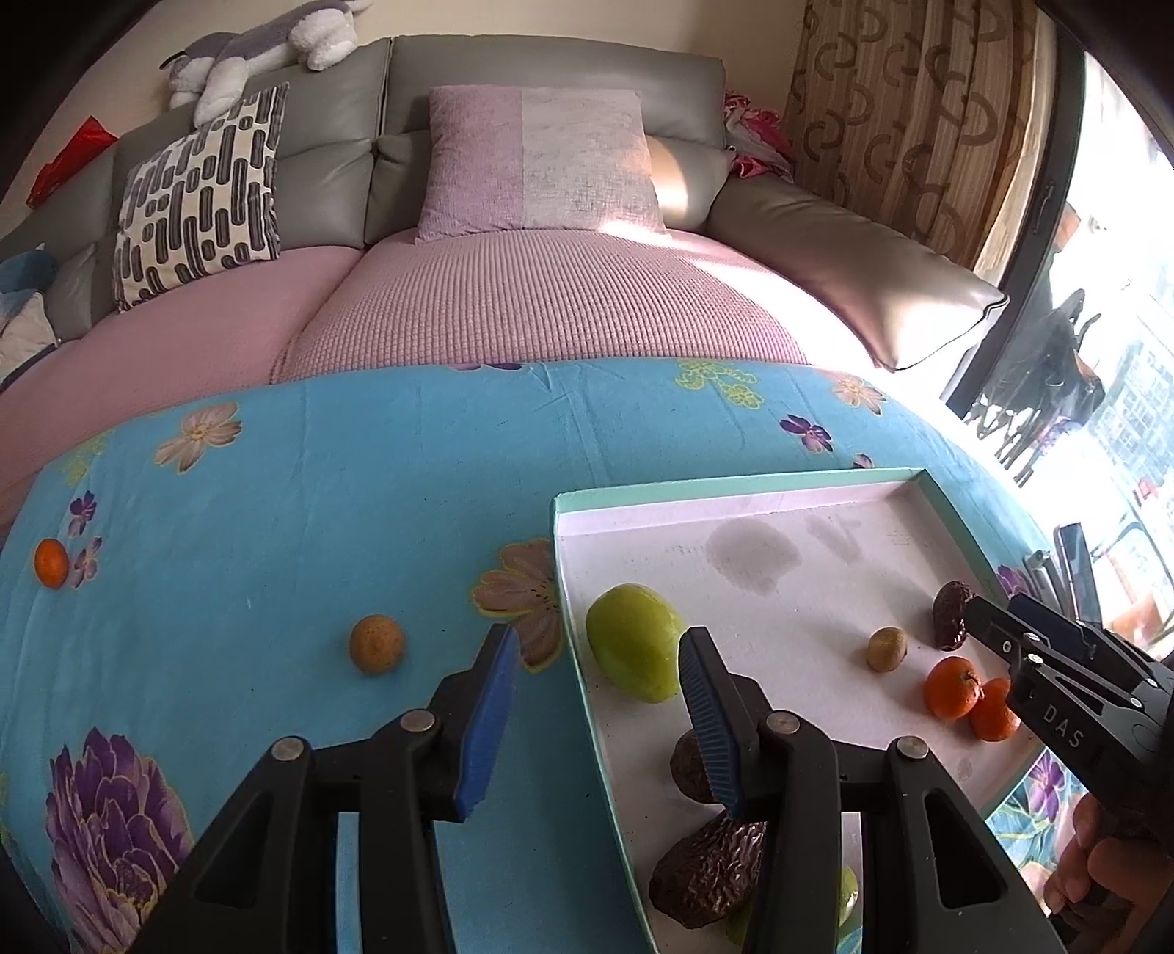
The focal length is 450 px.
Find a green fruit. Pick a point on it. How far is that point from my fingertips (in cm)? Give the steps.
Where the fingertips would meet: pixel (594, 635), depth ≈ 13.1 cm
Green fruit: pixel (633, 630), depth ≈ 17.1 cm
Ahead = object depth - fingertip depth = 17.1 - 13.1 = 4.0 cm
Right of the fingertips ≈ 1.5 cm
Down from the fingertips ≈ 0.9 cm
Straight-line distance = sqrt(ahead^2 + right^2 + down^2) = sqrt(4.0^2 + 1.5^2 + 0.9^2) = 4.4 cm
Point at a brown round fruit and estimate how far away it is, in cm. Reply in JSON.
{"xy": [376, 637], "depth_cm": 17.2}
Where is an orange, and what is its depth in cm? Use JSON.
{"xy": [952, 687], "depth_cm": 17.3}
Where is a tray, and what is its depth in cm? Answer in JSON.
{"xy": [792, 568], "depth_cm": 24.3}
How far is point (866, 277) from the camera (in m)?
0.516
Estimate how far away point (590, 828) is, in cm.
14.8
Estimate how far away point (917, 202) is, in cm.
57.3
